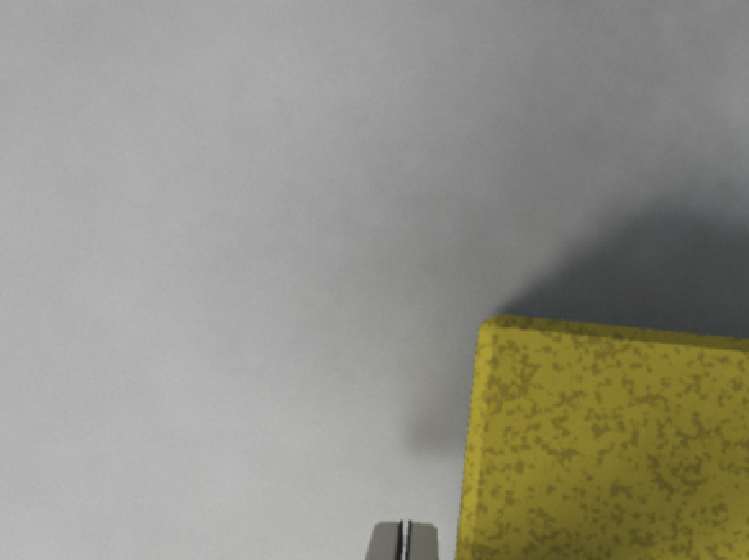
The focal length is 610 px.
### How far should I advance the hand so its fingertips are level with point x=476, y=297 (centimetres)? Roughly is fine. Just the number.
3

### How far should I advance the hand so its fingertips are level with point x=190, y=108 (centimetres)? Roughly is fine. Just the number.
5

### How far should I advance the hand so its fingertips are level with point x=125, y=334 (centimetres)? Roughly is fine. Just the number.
3

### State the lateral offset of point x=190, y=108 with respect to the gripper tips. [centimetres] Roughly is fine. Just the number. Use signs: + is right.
-5

